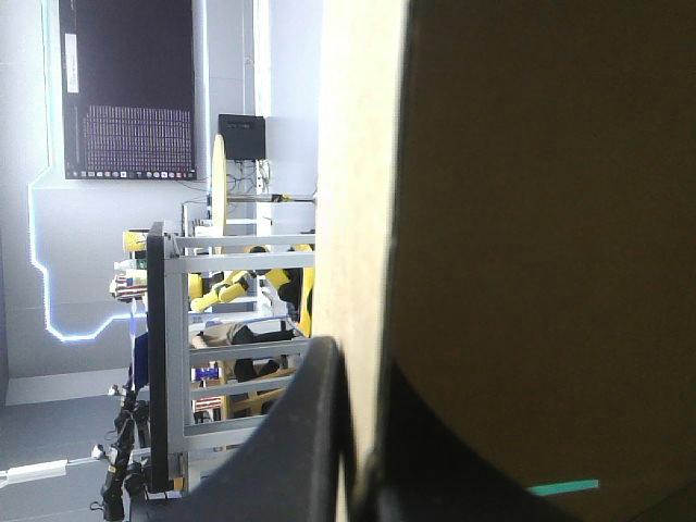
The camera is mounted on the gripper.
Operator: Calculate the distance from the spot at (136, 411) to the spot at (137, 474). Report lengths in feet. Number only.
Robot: 1.3
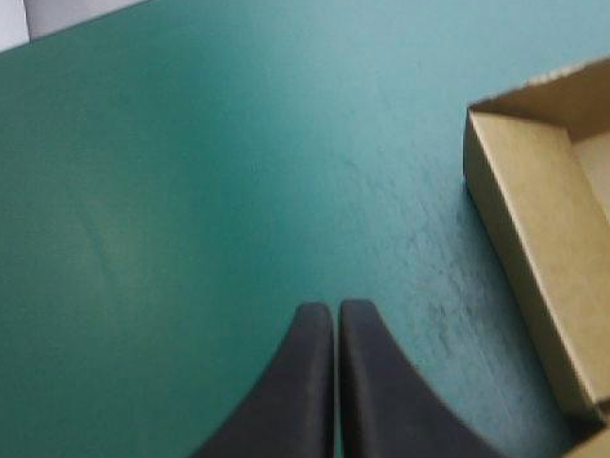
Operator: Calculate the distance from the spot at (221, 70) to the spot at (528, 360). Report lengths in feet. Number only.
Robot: 1.1
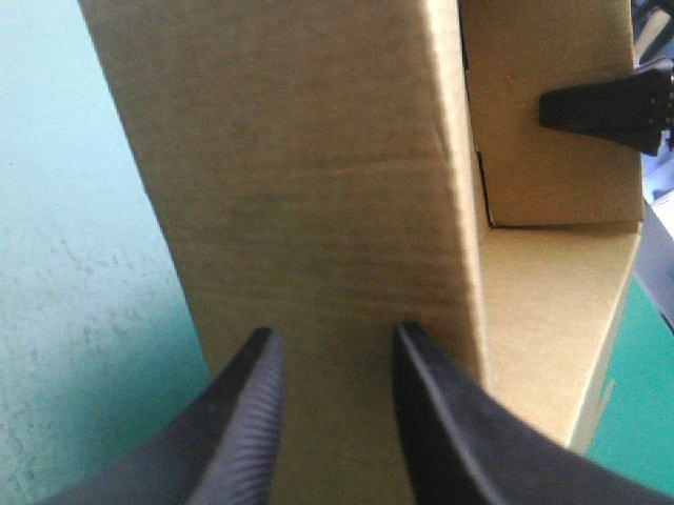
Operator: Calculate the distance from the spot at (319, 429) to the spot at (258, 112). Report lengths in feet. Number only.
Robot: 0.3
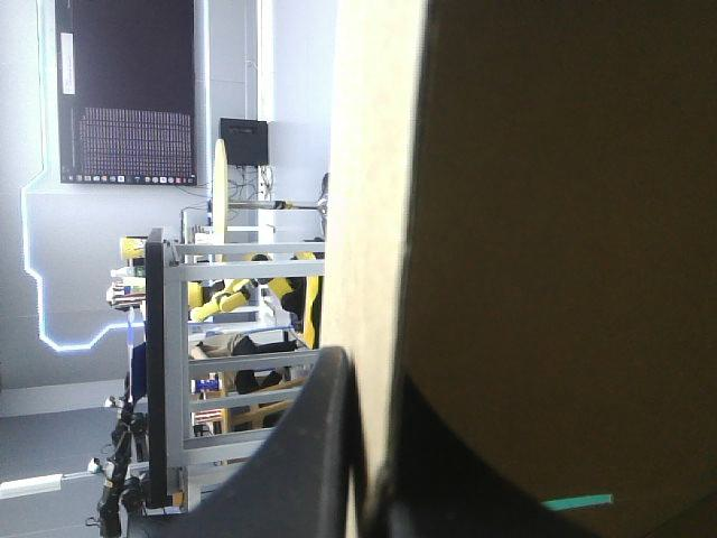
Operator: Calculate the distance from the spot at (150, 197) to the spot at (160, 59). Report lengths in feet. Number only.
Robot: 4.6
